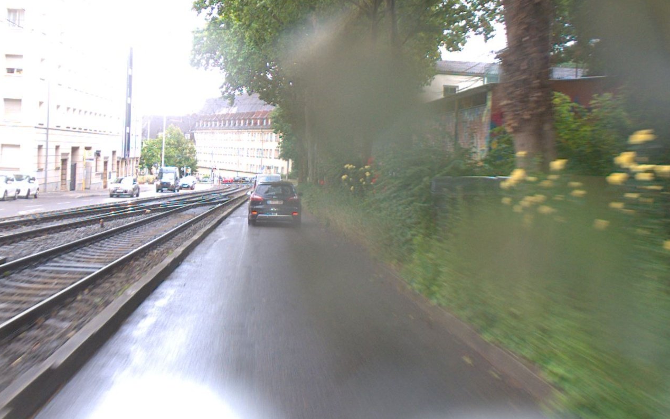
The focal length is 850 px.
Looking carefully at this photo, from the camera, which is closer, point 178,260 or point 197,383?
point 197,383

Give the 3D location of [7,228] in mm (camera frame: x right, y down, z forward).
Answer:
(-8921, 508, 22738)

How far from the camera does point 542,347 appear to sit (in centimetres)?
696

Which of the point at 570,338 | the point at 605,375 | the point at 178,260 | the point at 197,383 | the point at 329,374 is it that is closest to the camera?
the point at 605,375

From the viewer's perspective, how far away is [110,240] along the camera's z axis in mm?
21227

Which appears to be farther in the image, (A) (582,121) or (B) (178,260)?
(A) (582,121)

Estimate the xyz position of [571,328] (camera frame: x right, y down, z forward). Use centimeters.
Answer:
(179, 86, 668)

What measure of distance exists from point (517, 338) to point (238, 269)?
8.52 m

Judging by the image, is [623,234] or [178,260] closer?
[623,234]

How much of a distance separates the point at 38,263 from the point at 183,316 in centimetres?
570

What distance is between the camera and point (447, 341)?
9396 millimetres

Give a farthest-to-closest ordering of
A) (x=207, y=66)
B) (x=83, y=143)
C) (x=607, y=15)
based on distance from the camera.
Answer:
(x=207, y=66) > (x=83, y=143) > (x=607, y=15)

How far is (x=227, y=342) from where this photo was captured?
8.95 metres

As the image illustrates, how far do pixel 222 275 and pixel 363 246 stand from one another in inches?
184

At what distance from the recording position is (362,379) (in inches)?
299

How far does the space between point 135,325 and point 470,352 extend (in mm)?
3888

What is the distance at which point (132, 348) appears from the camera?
28.0ft

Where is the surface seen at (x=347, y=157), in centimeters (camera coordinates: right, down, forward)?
(44, -185, 3167)

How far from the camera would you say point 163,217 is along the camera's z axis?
3169 cm

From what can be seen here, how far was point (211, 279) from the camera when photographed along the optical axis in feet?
46.5

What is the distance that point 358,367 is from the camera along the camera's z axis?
804 centimetres

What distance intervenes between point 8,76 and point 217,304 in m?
50.2

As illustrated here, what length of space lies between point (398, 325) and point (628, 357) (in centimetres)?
427
